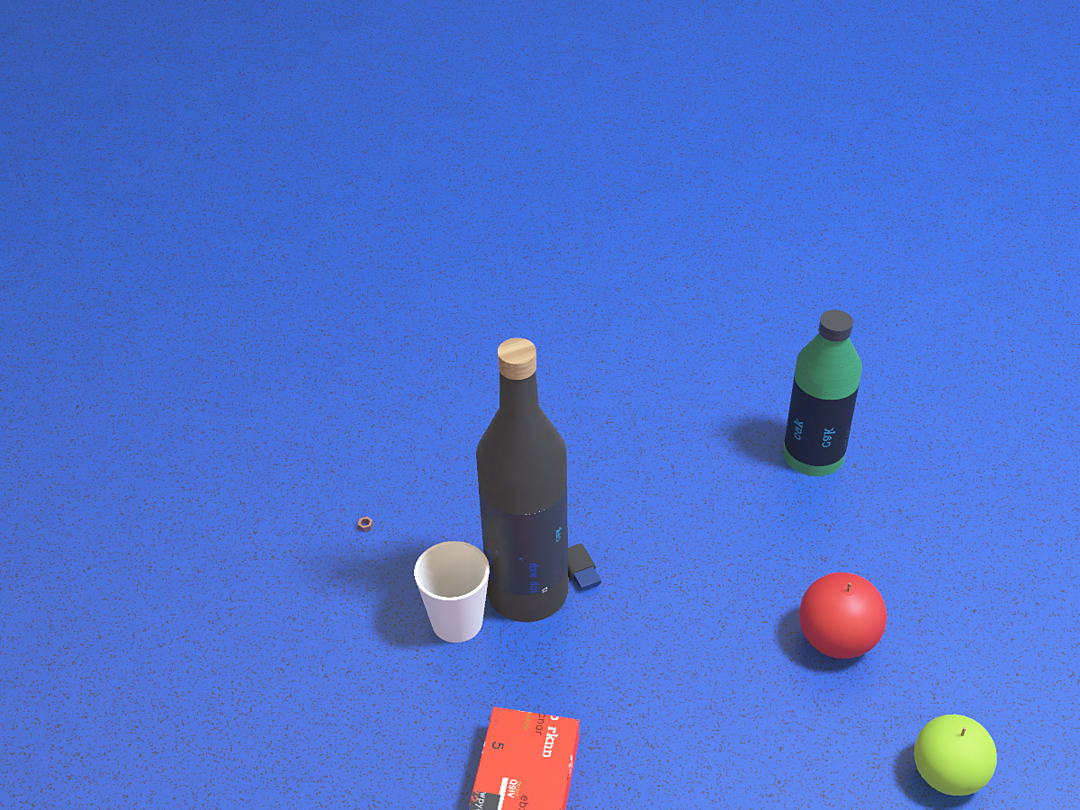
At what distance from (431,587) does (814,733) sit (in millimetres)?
358

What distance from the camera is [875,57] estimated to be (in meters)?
1.941

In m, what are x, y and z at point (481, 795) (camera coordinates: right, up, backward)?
(-0.046, -0.312, -1.110)

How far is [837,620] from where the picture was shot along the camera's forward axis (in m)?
1.187

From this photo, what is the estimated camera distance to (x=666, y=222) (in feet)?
5.522

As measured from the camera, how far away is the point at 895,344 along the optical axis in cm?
152.1

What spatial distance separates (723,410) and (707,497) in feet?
0.402

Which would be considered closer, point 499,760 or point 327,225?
point 499,760

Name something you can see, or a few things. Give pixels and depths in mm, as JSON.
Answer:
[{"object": "plug", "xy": [582, 567], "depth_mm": 1295}, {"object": "cup", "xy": [452, 580], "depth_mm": 1263}]

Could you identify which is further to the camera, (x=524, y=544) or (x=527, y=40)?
(x=527, y=40)

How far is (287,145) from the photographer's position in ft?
5.963

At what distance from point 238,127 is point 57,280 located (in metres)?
0.354

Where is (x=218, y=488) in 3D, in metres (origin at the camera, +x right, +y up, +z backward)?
(-0.322, -0.083, -1.391)

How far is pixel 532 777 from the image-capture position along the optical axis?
112.0 centimetres

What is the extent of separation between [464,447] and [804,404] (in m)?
0.346

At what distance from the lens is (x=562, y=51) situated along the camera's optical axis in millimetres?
1968

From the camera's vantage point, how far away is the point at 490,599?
1278mm
